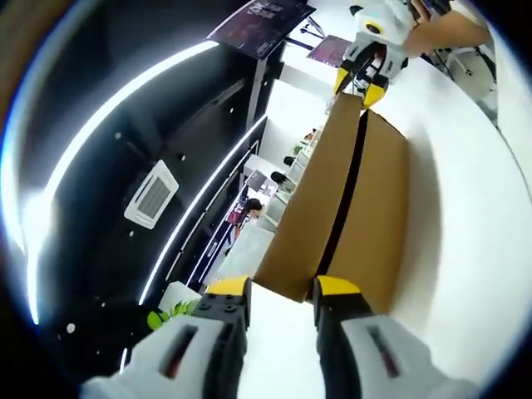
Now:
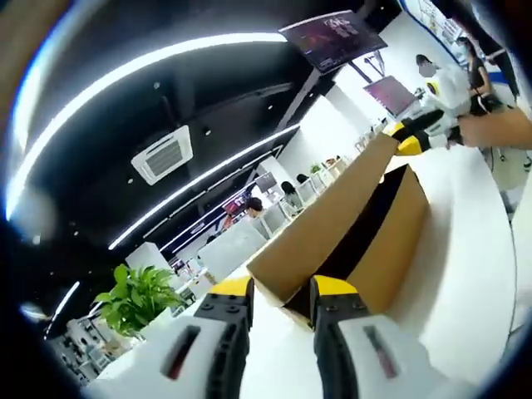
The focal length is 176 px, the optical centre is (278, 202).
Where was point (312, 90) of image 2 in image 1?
[264, 78]
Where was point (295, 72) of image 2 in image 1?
[242, 68]
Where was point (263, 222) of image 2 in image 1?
[268, 218]
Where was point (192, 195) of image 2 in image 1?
[194, 222]
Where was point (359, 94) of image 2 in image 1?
[309, 64]
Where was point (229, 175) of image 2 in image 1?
[220, 189]
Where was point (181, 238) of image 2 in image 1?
[201, 264]
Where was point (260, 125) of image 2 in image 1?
[230, 130]
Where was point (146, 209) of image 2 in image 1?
[157, 252]
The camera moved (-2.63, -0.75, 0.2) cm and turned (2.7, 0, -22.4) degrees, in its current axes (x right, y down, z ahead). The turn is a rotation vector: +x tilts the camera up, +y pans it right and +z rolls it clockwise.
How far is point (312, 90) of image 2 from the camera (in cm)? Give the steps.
Match in image 1: (264, 78)
Lens distortion: too large to triangulate
Estimated depth ≈ 406.1 cm
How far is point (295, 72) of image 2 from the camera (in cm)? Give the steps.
Match in image 1: (242, 68)
Lens distortion: too large to triangulate
Estimated depth ≈ 295.7 cm
